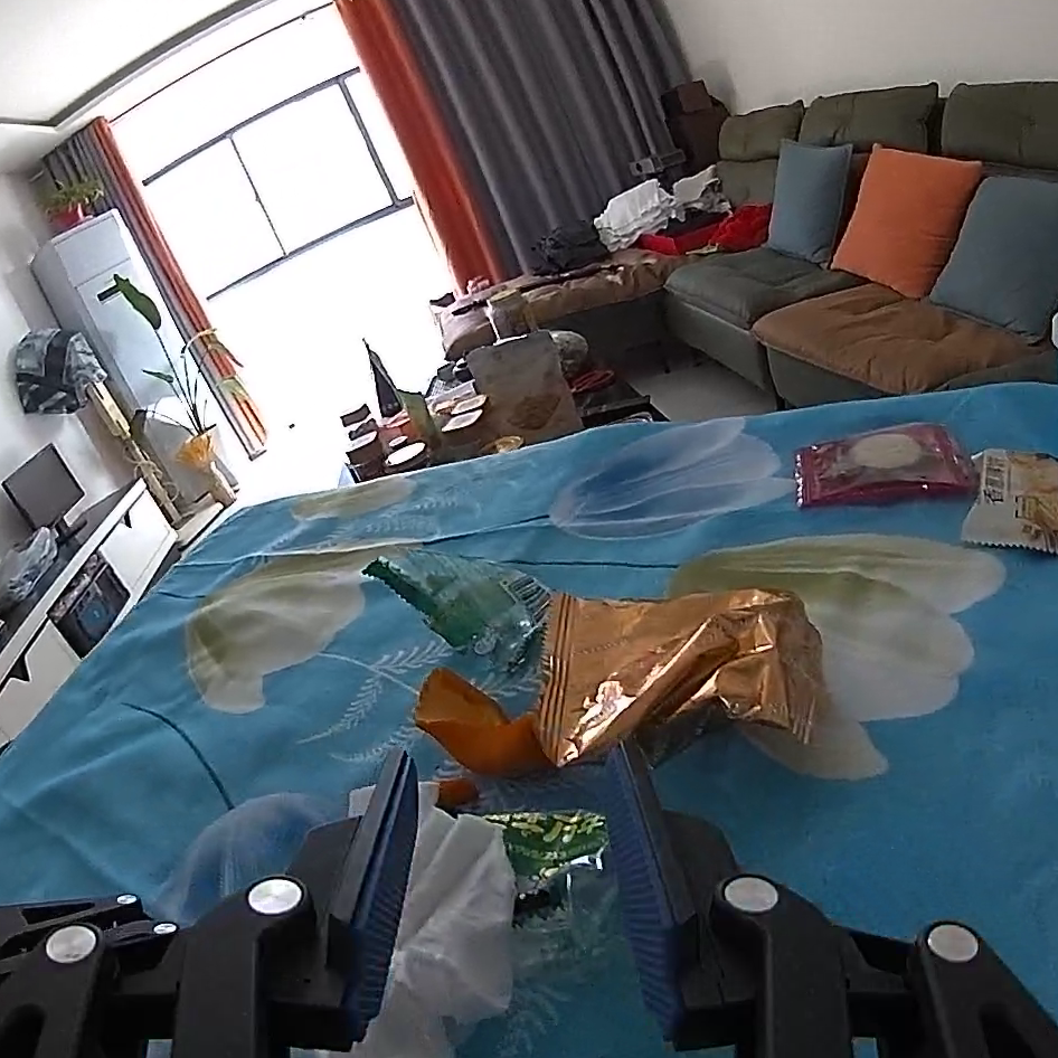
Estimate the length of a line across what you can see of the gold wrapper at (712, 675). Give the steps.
Actual size ≈ 8.6 cm
Edges: (545, 679), (821, 674)
Apparent size = √((821 − 545)² + (679 − 674)²) = 276 px
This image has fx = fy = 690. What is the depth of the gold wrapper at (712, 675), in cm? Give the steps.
Depth = focal length × actual size / apparent size = 690 × 8.6 / 276 = 21.5 cm
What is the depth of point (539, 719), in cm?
19.9
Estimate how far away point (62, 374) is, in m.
2.61
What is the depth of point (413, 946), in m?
0.14
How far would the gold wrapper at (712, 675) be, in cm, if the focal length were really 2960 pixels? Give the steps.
Depth = focal length × actual size / apparent size = 2960 × 8.6 / 276 = 92.2 cm
